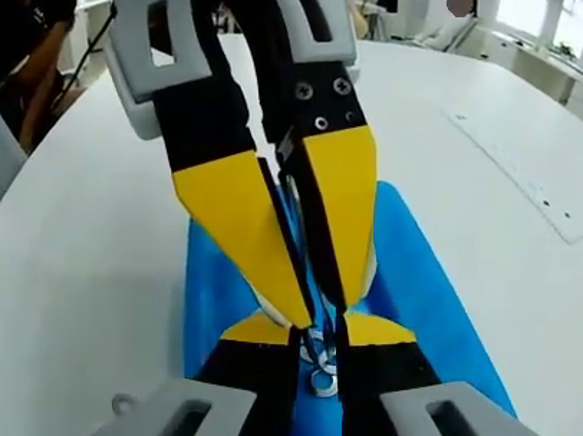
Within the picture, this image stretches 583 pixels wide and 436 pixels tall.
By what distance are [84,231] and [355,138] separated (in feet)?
0.736

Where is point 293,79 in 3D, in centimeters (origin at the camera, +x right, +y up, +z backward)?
(0.0, 3.8, -7.7)

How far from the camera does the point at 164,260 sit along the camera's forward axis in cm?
19.5

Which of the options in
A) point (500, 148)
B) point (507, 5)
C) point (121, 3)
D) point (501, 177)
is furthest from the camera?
point (507, 5)

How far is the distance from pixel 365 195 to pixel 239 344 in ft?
0.187

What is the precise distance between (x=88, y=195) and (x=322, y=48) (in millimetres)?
247

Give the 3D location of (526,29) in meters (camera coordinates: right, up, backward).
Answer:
(3.843, 2.992, -3.133)

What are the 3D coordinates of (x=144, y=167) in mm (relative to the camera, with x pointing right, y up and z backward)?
(-141, 44, -263)

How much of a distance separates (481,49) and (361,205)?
4.008 meters

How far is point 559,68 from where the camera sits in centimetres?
166.8

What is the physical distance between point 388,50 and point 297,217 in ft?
2.491

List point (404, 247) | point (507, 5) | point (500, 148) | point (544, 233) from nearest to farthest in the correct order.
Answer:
point (404, 247), point (544, 233), point (500, 148), point (507, 5)

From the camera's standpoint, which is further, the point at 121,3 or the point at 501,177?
the point at 501,177

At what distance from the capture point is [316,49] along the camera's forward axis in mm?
79

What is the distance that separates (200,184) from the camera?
6.9cm

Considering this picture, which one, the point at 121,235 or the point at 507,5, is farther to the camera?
the point at 507,5

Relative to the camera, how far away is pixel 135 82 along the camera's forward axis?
66 millimetres

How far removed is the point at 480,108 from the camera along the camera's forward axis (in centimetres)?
44.3

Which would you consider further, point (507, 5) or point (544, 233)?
point (507, 5)

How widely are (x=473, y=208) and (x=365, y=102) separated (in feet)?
0.745

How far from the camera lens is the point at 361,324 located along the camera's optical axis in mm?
95

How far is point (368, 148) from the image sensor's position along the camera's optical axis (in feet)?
0.258

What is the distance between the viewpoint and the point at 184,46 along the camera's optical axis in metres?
0.070
